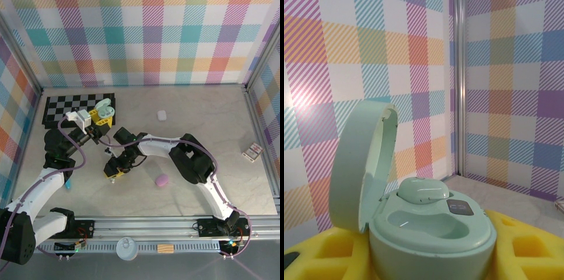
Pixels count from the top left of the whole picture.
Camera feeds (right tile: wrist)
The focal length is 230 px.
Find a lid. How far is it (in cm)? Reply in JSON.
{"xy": [361, 169], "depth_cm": 5.4}
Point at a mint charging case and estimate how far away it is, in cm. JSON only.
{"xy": [422, 234], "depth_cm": 6.0}
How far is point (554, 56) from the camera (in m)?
0.695
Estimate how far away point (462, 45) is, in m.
0.860
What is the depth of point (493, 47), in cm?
80.9
